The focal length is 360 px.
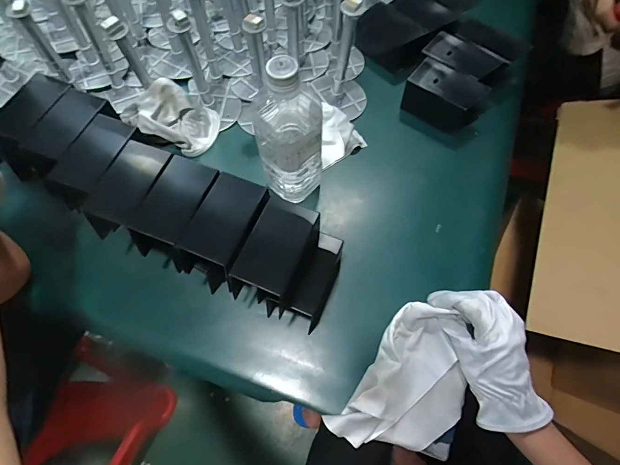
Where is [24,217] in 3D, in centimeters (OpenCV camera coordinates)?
(-38.2, -2.0, 48.0)

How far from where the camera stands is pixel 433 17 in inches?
22.03

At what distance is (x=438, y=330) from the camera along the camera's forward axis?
0.416 metres

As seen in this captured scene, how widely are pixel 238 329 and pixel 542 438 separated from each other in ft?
1.116

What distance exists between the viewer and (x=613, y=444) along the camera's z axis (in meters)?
0.705

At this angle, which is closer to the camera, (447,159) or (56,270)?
(56,270)

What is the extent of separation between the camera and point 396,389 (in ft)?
1.246

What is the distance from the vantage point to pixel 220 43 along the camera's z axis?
2.051ft

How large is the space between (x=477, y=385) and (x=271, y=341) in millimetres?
230

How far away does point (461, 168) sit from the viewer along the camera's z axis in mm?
518

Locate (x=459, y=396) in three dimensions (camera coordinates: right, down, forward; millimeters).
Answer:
(163, 179, 395)

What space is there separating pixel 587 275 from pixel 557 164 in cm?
32.0

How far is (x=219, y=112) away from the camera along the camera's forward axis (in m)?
0.560

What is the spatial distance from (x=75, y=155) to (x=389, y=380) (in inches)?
16.14

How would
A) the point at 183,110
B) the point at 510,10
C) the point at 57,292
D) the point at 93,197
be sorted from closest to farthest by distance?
1. the point at 93,197
2. the point at 57,292
3. the point at 183,110
4. the point at 510,10

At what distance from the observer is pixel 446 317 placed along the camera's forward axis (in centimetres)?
40.9

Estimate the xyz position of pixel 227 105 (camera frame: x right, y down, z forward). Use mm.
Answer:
(-128, -198, 566)

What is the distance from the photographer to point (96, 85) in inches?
22.32

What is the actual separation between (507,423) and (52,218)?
0.596 metres

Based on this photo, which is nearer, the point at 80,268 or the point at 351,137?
the point at 80,268

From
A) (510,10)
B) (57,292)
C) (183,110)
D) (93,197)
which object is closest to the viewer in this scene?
(93,197)

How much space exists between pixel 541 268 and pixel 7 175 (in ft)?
3.447
